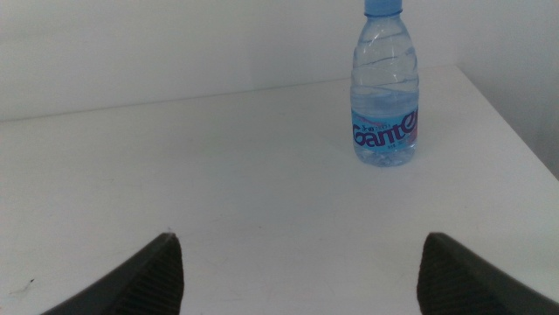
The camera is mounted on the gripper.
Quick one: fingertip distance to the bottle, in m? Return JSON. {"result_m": 0.282}
